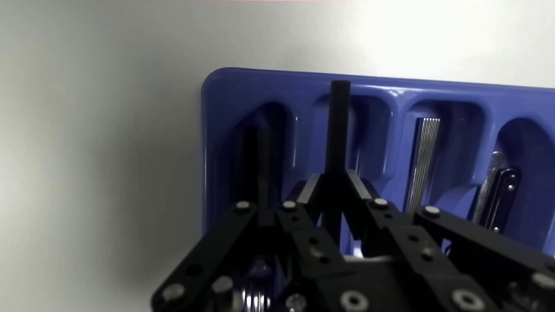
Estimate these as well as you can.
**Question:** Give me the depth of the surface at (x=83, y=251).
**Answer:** The surface at (x=83, y=251) sits about 31.6 cm away.

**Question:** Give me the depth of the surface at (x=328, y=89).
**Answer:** The surface at (x=328, y=89) sits about 22.3 cm away.

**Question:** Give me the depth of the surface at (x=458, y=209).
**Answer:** The surface at (x=458, y=209) sits about 27.9 cm away.

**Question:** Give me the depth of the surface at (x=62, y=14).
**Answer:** The surface at (x=62, y=14) sits about 26.1 cm away.

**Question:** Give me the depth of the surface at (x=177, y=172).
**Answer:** The surface at (x=177, y=172) sits about 29.3 cm away.

